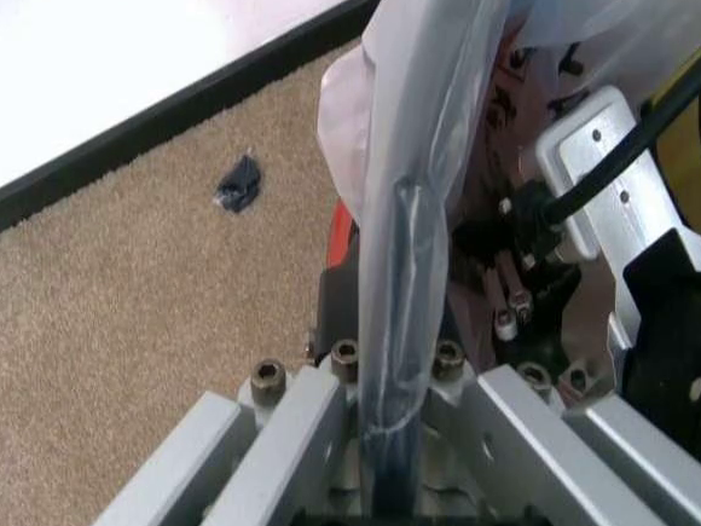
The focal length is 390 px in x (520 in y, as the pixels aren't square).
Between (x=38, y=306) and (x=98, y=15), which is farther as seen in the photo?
(x=38, y=306)

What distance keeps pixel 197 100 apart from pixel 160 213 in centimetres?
11.5

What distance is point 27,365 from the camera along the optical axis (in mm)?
444

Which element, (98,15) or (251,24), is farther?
(251,24)

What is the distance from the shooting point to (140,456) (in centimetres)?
42.6

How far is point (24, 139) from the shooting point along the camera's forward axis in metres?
0.409

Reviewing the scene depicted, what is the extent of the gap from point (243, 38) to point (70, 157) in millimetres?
230

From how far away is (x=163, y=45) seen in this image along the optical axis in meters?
0.407

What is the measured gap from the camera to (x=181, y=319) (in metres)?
0.457

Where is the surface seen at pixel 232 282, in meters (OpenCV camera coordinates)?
(-0.141, 0.017, 0.467)

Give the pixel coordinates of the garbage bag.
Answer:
[418, 145]

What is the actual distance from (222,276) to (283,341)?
0.313 feet

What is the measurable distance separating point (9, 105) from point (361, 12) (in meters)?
0.395

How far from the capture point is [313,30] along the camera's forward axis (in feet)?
1.601

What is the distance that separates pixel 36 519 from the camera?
1.350ft

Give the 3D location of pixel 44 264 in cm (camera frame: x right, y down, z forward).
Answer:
(-37.6, 0.1, 46.8)

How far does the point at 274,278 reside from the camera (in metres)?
0.469

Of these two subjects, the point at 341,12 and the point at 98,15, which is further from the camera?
the point at 341,12
